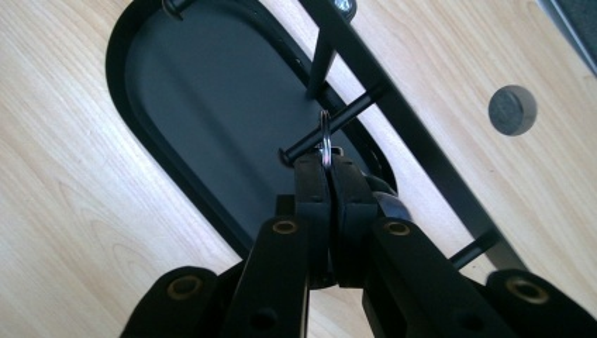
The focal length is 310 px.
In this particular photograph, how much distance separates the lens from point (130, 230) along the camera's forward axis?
28.6cm

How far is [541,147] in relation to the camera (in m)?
0.305

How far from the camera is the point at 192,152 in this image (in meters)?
0.285

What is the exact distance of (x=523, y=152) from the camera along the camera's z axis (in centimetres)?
30.4

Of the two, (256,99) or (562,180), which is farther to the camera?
(562,180)

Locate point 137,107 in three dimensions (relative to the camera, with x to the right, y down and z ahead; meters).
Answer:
(-0.148, -0.056, 0.281)

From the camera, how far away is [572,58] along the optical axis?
0.303m

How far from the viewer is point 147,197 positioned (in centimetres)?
28.5

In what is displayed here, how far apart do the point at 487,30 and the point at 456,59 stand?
4.3 cm

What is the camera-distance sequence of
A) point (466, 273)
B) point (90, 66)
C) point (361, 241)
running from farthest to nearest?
1. point (466, 273)
2. point (90, 66)
3. point (361, 241)

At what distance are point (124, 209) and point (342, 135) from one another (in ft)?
0.707

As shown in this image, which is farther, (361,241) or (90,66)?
(90,66)

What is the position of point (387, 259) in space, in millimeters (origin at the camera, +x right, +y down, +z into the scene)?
(19, 19, 64)

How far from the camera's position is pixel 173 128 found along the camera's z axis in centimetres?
28.4

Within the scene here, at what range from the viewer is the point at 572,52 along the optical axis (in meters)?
0.303

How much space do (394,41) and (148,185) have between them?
0.271 metres

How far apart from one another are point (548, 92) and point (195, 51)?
347 mm

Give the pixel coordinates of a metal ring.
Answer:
(325, 141)
